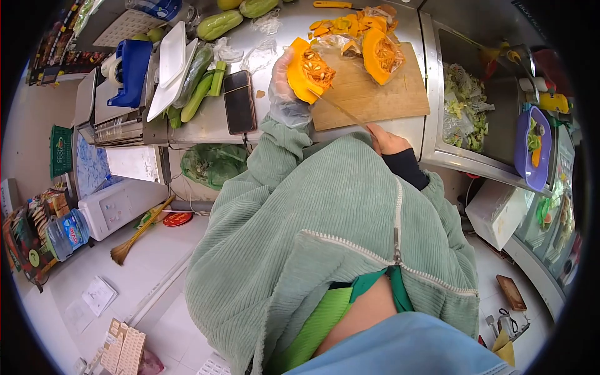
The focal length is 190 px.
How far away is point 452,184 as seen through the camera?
126.9 centimetres

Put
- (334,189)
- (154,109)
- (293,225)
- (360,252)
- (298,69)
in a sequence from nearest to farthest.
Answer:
1. (360,252)
2. (293,225)
3. (334,189)
4. (298,69)
5. (154,109)

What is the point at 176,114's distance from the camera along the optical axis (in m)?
0.438

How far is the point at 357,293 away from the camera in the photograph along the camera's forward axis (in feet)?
0.467

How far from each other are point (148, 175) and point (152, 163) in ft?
0.187

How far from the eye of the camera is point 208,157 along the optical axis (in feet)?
4.152

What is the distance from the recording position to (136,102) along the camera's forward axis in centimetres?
38.6

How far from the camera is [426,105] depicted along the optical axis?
1.169 ft

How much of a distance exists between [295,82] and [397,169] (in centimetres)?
22.3

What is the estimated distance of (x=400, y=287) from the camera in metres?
0.154

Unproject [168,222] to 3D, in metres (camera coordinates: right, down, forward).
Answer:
(-1.156, 0.309, 1.476)

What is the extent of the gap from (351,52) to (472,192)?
4.351 feet

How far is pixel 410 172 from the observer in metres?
0.294

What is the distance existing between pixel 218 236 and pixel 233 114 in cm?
54.3

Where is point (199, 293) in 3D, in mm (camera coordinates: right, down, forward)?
(-90, 100, 148)

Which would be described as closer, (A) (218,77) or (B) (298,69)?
(B) (298,69)

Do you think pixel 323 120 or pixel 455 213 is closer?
pixel 455 213

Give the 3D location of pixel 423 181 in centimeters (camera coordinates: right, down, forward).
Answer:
(23.7, -1.4, 29.5)

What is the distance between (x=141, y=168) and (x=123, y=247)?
3.524 feet

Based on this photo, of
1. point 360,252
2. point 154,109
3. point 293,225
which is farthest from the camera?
point 154,109

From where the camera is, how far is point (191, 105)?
0.435 m

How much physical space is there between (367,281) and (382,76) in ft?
1.254

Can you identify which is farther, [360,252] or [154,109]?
[154,109]
